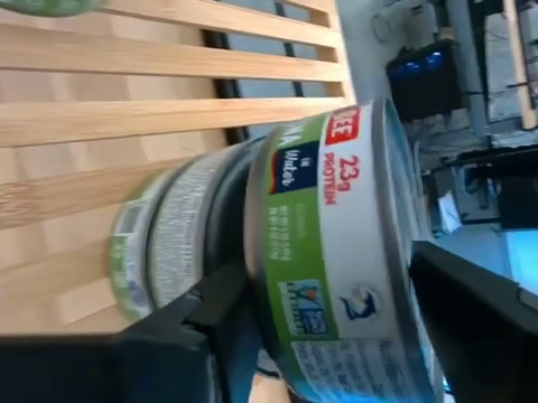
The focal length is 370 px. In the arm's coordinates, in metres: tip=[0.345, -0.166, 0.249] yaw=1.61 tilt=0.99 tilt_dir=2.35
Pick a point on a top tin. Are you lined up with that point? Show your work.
Top tin: at (330, 246)
Spot straight below the gripper: (174, 272)
Gap right in the picture ≈ -0.020 m, ignoring height (the point only appears right of the landing spot because of the viewpoint)
Gap up in the picture ≈ 0.002 m
Picture right, in the arm's axes = (cos(yaw), sin(yaw)) = (cos(1.61), sin(1.61)) = (-0.039, 0.999)
Picture up, in the arm's axes = (-sin(yaw), cos(yaw)) = (-0.999, -0.039)
Move = gap right × picture right + gap up × picture up = -0.020 × (-0.039, 0.999) + 0.002 × (-0.999, -0.039) = (-0.001, -0.020) m
New position = tip + move = (0.345, -0.166) + (-0.001, -0.020) = (0.344, -0.186) m
Length of the move = √((-0.001)² + (-0.020)²) = 0.02002 m
Lined up (within 0.02 m)? 0.02002 ≥ 0.02, so no
